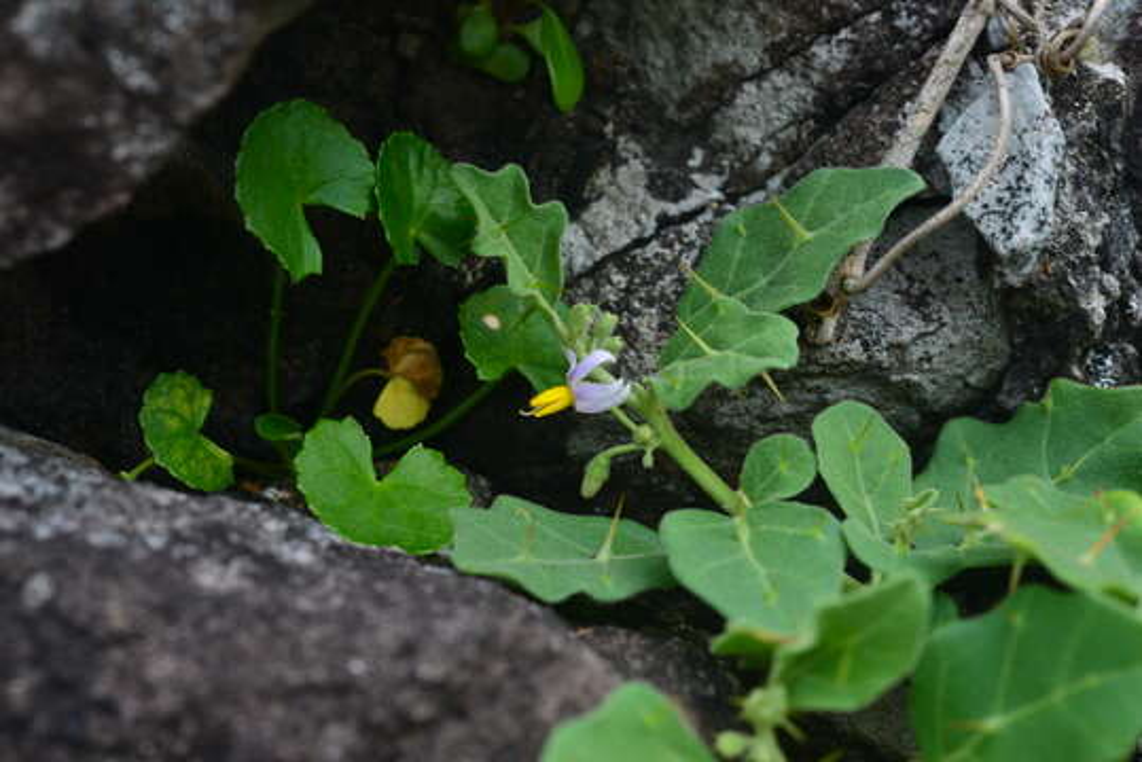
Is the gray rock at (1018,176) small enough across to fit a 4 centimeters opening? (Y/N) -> Y
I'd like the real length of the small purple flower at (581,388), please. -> 1.7 centimeters
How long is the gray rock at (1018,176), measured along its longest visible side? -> 3.5 centimeters
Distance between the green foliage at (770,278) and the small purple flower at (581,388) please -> 3.7 centimeters
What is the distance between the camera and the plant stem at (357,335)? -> 32.0 centimeters
